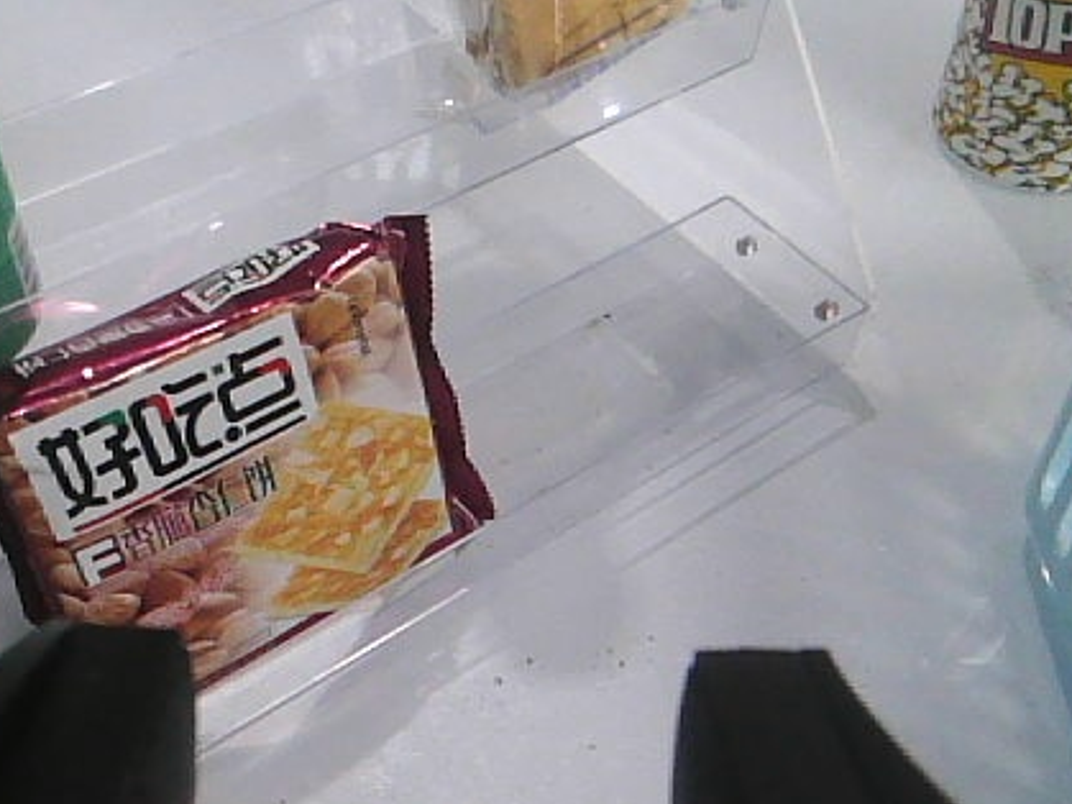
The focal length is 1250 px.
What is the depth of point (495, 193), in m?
0.563
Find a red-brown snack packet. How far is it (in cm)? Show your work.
Location: (228, 462)
Endpoints: (10, 565), (443, 373)
Size in pixels = √((443 - 10)² + (565 - 373)²) = 474 px
Physical size ≈ 13.6 cm
Distance from the camera = focal length × physical size / size in pixels = 1250 × 13.6 / 474 = 35.9 cm
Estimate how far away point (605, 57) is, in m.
0.426
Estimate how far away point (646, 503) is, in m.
0.454
